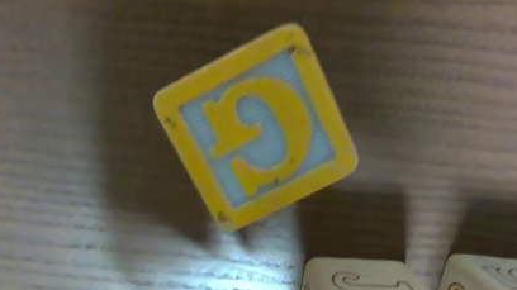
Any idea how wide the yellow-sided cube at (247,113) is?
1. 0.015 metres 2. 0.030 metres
2

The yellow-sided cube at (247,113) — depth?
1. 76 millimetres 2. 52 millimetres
1

